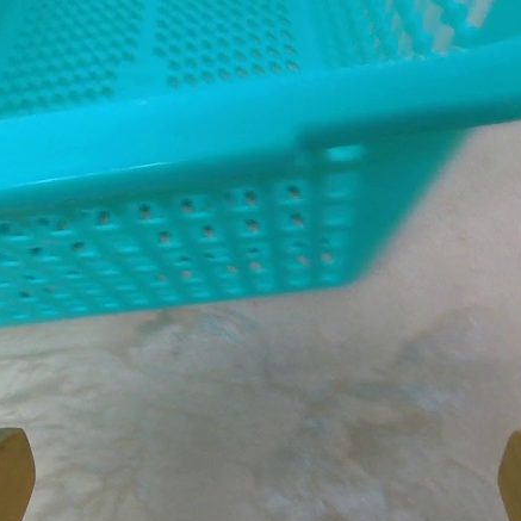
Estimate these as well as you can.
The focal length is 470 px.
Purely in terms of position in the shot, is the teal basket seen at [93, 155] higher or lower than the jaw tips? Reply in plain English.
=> In the shot, the teal basket seen at [93, 155] appears higher than the jaw tips.
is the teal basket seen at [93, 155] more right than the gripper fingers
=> No
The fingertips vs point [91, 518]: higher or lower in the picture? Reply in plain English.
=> In the picture, the fingertips appear higher than point [91, 518].
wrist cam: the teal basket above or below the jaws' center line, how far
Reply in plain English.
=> It's 5.9 centimetres up.
